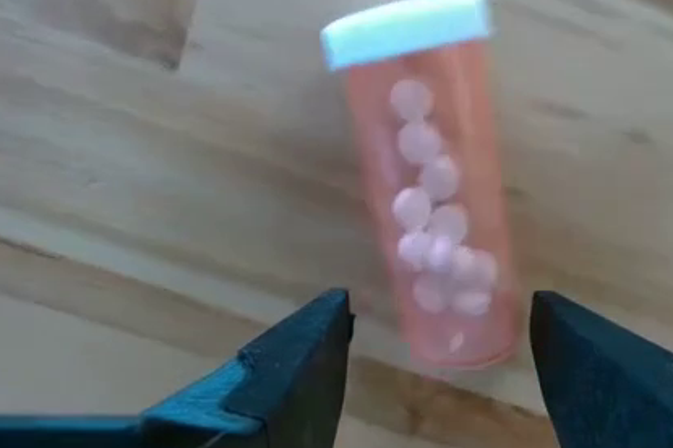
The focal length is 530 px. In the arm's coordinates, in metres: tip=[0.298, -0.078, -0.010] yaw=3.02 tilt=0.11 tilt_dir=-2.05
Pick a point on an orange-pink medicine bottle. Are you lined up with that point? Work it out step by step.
Orange-pink medicine bottle: pixel (422, 185)
Where the gripper would land: (449, 315)
Offset right in the picture: about -0.006 m
Offset up in the picture: about 0.027 m
Picture right, in the arm's axes = (cos(yaw), sin(yaw)) = (cos(3.02), sin(3.02)) = (-0.993, 0.121)
Picture up, in the arm's axes = (-sin(yaw), cos(yaw)) = (-0.121, -0.993)
Move = offset right * picture right + offset up * picture up = -0.006 * (-0.993, 0.121) + 0.027 * (-0.121, -0.993) = (0.003, -0.028) m
Goal = tip + move = (0.298, -0.078) + (0.003, -0.028) = (0.301, -0.106) m
Length of the move = sqrt(0.003^2 + (-0.028)^2) = 0.028 m
Lined up (within 0.02 m)? 0.028 >= 0.02, so no
